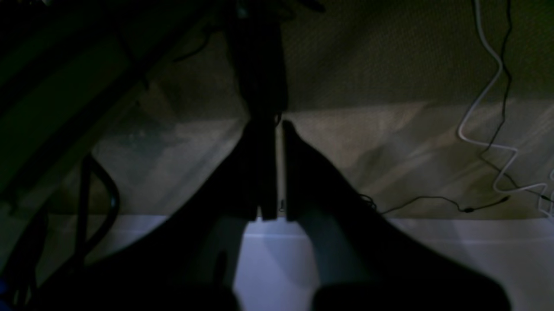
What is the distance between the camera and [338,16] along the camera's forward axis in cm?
53.1

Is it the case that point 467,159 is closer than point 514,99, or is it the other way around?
point 514,99

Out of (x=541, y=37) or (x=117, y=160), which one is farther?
(x=117, y=160)

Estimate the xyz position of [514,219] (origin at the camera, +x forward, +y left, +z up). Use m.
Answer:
(1.040, -1.054, -0.285)

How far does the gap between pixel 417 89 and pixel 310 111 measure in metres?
0.292

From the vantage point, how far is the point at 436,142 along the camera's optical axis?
763mm

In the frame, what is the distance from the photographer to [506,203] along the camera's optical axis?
3.130 feet

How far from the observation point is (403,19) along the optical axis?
1.711 ft

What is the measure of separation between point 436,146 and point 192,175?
3.063ft

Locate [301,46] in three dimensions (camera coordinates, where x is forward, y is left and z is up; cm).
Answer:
(58.7, -6.0, 27.2)

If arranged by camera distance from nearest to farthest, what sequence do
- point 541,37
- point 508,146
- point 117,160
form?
point 541,37 < point 508,146 < point 117,160

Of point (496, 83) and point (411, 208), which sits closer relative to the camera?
point (496, 83)

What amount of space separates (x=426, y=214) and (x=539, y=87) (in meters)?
0.644

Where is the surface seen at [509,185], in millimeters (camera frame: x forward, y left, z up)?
(873, -865, -111)

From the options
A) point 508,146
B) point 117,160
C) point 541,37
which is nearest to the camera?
point 541,37

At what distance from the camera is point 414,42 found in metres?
0.554

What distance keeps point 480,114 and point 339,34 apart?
0.481 m

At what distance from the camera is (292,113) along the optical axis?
0.741 meters

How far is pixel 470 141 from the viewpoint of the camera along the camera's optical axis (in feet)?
2.456

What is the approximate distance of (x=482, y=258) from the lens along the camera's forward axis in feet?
3.352

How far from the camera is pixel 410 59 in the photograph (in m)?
0.585

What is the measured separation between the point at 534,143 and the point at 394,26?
24.63 inches

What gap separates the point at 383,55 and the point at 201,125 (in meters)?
0.589
